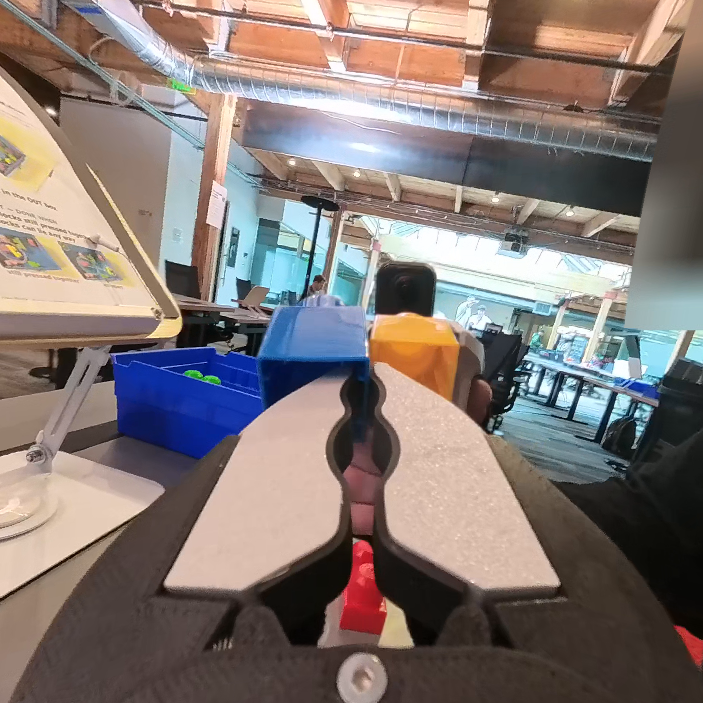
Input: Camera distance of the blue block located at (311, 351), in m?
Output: approx. 0.116 meters
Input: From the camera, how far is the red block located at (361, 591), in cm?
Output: approx. 27.1 centimeters
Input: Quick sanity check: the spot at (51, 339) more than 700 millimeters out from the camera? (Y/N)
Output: N
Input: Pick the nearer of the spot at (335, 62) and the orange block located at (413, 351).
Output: the orange block located at (413, 351)
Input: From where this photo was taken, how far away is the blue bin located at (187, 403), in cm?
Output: approx. 47.5 centimeters
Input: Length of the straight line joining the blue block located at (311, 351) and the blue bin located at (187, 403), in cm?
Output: approx. 40.7 centimeters
